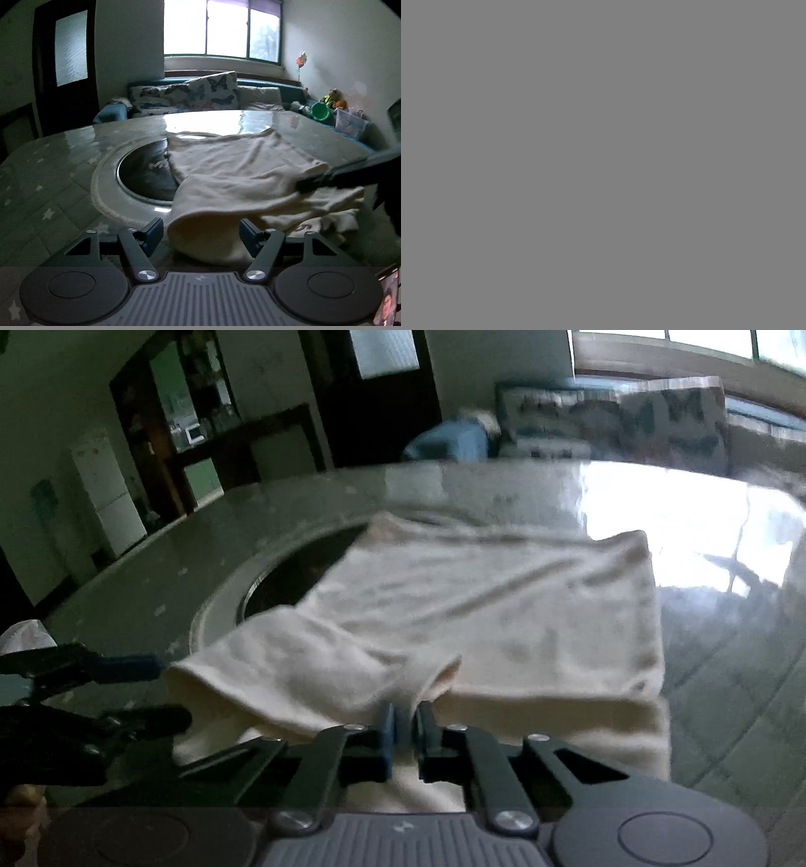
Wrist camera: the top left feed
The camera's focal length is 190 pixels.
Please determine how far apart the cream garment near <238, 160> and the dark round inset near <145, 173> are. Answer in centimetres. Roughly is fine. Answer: Best guess: 16cm.
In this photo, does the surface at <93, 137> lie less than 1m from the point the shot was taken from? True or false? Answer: True.
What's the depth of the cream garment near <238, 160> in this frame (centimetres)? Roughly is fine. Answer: The depth is 33cm.
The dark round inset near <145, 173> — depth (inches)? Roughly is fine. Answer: About 12in.
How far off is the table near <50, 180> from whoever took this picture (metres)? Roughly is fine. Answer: It's roughly 0.27m from the lens.
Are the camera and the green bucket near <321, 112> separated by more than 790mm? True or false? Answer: True.
